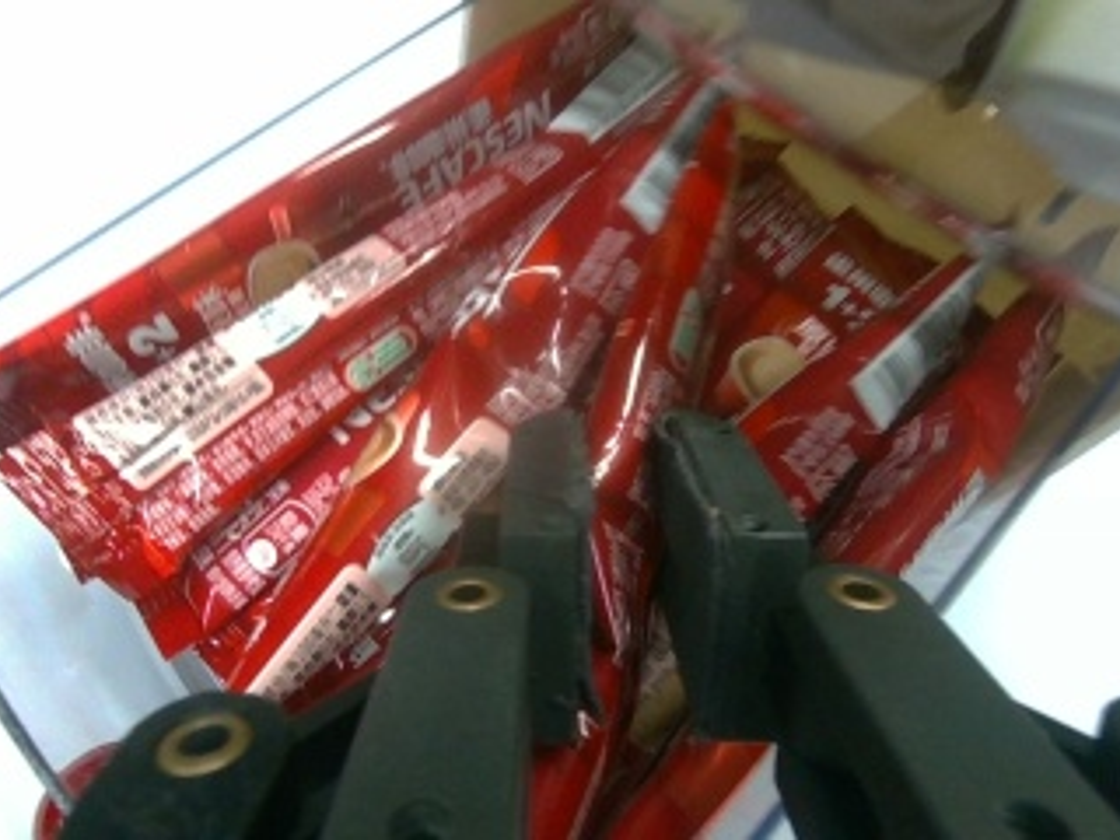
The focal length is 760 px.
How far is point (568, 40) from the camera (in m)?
0.14
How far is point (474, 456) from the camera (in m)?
0.10
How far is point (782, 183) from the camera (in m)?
0.15
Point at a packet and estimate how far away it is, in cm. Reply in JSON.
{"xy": [491, 106], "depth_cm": 13.9}
